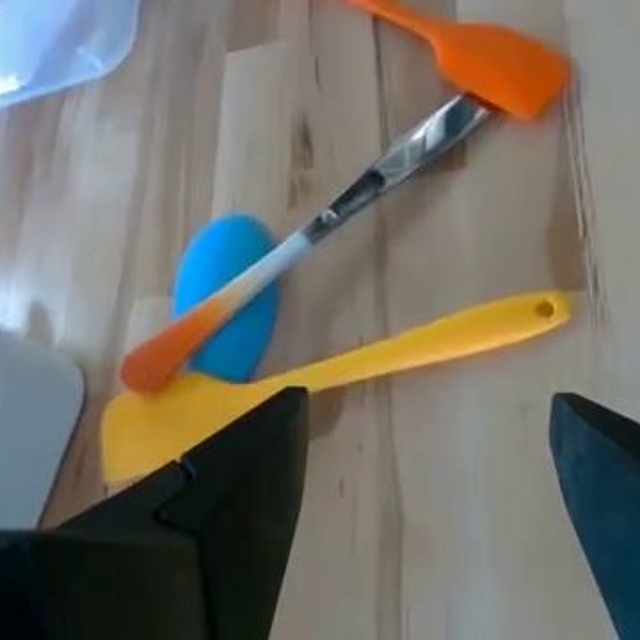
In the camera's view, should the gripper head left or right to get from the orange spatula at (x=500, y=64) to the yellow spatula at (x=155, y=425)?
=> left
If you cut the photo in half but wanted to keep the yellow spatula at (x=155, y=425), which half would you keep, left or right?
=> left
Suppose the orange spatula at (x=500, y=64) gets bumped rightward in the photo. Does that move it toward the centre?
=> no
